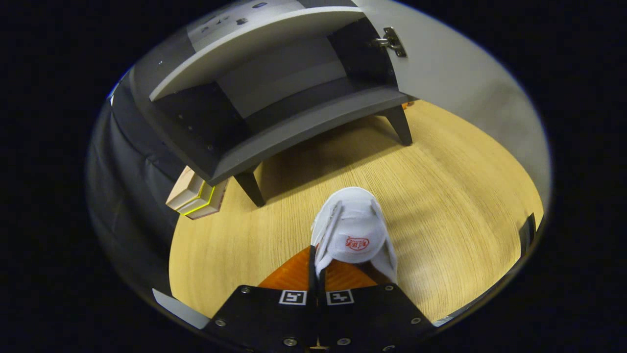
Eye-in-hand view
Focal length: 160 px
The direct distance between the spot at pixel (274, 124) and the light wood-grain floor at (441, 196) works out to 31.0 cm.
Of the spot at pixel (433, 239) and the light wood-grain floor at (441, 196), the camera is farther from the light wood-grain floor at (441, 196).
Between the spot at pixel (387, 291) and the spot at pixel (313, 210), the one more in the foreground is the spot at pixel (387, 291).
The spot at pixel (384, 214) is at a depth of 20.5 cm.
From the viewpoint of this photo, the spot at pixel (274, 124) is 26.8 cm away.
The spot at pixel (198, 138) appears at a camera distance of 21.4 cm.
